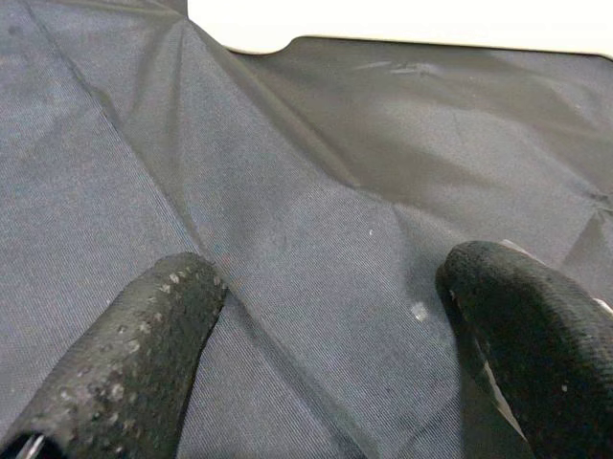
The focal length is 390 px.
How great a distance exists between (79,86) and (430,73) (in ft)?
0.512

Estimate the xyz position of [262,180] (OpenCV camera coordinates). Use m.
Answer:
(-0.015, -0.015, 0.117)

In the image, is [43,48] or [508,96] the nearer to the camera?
[43,48]

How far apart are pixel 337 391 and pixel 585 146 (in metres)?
0.185

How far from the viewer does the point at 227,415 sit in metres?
0.083

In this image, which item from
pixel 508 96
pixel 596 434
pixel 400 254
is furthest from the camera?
pixel 508 96

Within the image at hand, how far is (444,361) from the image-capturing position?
0.091m

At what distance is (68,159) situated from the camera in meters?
0.114

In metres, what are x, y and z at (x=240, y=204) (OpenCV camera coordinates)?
(-0.020, -0.007, 0.111)

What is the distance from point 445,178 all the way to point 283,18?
0.325 ft

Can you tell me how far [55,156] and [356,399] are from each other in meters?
0.108

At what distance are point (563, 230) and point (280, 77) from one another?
0.127 m

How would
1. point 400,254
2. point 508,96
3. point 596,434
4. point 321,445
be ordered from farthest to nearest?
point 508,96
point 400,254
point 321,445
point 596,434

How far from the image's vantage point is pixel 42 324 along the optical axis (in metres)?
0.087

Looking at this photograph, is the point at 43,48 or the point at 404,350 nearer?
the point at 404,350

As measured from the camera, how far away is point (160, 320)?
0.069 m

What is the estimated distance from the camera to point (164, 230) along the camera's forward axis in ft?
0.349

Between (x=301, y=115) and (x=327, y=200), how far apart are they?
4.8cm

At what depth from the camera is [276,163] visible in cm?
12.3

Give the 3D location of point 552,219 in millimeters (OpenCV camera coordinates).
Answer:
(92, -4, 148)

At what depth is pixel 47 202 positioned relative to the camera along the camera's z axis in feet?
0.347

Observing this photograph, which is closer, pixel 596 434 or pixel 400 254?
pixel 596 434

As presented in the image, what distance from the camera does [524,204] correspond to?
0.149m
